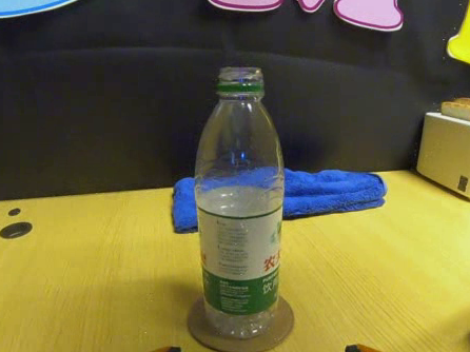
Is the bottle at column 239, row 158 nearer to the camera than the blue towel at column 319, row 193, or the other way round? the bottle
Please determine how far apart the bottle at column 239, row 158 and the round brown coaster at column 281, row 325 are. 16.4 centimeters
How much distance separates the camera from the round brown coaster at column 281, row 325? 26.2 centimeters
check: width of the bottle at column 239, row 158 < 3 centimeters? no
